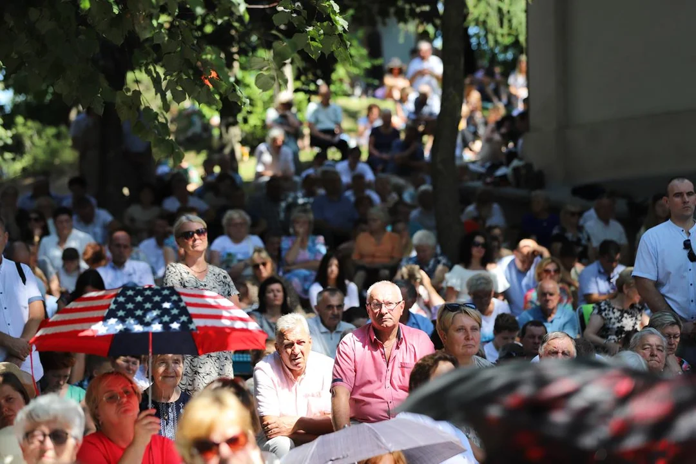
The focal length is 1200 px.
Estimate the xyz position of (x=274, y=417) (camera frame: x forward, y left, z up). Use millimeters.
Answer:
(7766, 474, -1204)

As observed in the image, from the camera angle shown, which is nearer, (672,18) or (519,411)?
(519,411)

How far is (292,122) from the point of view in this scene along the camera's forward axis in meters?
21.5

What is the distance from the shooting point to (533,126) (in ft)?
62.1

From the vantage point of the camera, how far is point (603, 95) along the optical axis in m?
17.3

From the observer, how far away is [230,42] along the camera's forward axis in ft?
48.1

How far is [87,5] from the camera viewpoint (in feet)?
25.3

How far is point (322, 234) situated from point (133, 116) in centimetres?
843

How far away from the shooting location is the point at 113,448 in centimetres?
583

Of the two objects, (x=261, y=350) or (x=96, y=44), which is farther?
(x=261, y=350)

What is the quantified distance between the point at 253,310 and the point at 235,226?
9.79 ft

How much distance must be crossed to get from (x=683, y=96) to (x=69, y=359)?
10.3 meters

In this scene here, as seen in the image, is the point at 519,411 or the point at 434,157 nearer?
the point at 519,411

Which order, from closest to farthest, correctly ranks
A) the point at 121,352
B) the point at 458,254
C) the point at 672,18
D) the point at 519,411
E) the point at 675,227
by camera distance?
the point at 519,411 < the point at 121,352 < the point at 675,227 < the point at 458,254 < the point at 672,18

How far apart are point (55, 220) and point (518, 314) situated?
18.5 ft

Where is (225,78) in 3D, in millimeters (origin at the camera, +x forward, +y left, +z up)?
(8031, 822, 1029)

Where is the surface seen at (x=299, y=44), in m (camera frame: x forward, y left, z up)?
(7.74, 0.31, 1.21)

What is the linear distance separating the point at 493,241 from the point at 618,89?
4.31 m

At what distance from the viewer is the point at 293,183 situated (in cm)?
1945

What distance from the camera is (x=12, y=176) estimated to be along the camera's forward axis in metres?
28.3

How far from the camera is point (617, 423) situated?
9.04 feet

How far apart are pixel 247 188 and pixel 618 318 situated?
11211 millimetres

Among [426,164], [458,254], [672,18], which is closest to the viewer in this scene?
[458,254]
